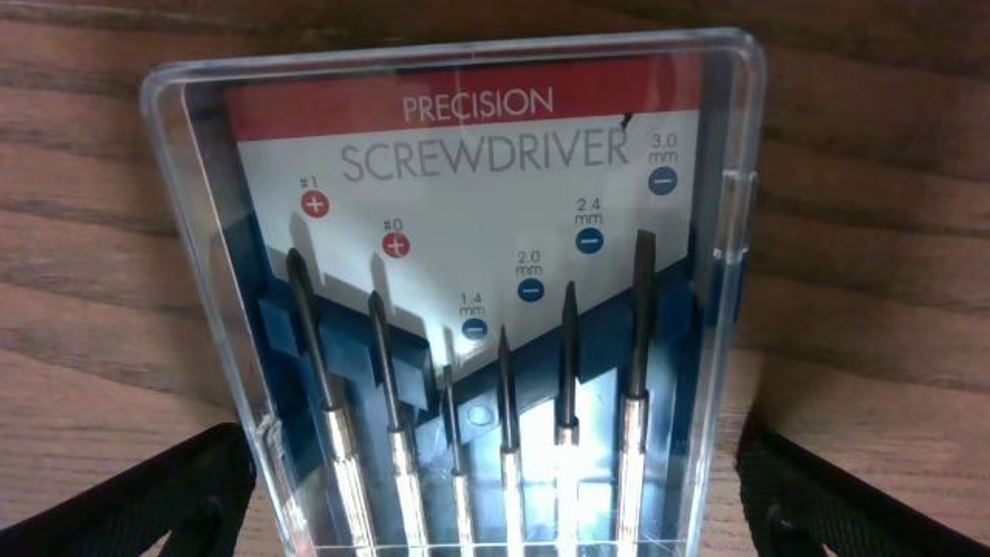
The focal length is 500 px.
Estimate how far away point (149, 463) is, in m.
0.074
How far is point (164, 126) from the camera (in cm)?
7.4
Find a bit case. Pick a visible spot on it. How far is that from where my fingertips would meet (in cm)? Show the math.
Where the fingertips would meet: at (493, 457), depth ≈ 9.5 cm
Bit case: at (466, 206), depth ≈ 7.5 cm
Ahead = object depth - fingertip depth = 7.5 - 9.5 = -2.0 cm
Right of the fingertips ≈ -0.4 cm
Down from the fingertips ≈ -4.5 cm
Distance = sqrt(ahead^2 + right^2 + down^2) = sqrt((-2.0)^2 + (-0.4)^2 + (-4.5)^2) = 4.9 cm
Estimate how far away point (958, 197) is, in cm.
7.6
